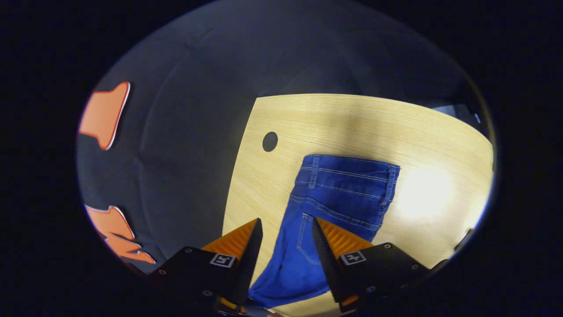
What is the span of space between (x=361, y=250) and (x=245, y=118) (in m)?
0.45

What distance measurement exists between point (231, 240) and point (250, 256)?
0.075 feet

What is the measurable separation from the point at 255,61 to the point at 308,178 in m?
0.40

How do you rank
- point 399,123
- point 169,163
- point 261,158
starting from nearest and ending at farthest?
point 399,123 < point 169,163 < point 261,158

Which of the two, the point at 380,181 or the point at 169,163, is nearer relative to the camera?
the point at 380,181

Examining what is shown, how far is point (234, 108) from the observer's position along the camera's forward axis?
0.37m

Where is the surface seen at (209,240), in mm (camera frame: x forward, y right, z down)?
(395, -272, 332)

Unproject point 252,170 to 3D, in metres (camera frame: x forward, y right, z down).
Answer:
(0.380, -0.083, 0.025)

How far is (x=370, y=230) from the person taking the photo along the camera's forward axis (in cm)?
15.5

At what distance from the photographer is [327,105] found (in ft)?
0.84

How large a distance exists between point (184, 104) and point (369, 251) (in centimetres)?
39.2

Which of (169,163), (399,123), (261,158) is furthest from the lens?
(261,158)

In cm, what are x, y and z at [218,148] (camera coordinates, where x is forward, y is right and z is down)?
(36.8, -18.0, -4.4)

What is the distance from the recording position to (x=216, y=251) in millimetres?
76

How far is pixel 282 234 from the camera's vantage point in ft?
0.86

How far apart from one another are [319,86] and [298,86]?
9.7cm

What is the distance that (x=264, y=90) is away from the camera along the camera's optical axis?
1.353 feet

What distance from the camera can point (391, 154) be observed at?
0.17 metres

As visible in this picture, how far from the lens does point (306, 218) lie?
24.0cm

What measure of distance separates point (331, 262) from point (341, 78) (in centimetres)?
64.4

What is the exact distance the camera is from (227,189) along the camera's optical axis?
17.39 inches

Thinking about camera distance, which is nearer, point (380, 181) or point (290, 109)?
point (380, 181)

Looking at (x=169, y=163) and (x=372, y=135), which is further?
(x=169, y=163)
